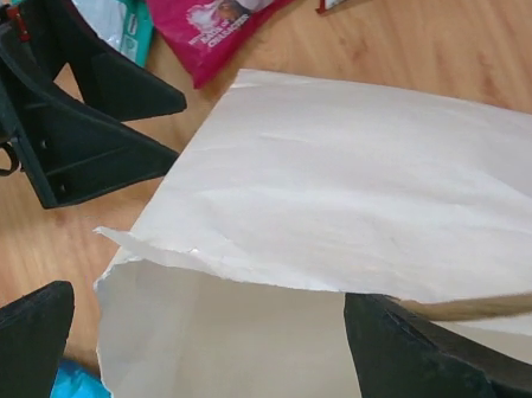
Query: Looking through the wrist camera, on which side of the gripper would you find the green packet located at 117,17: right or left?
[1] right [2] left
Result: [2]
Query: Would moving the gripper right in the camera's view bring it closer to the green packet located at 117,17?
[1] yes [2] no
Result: [2]
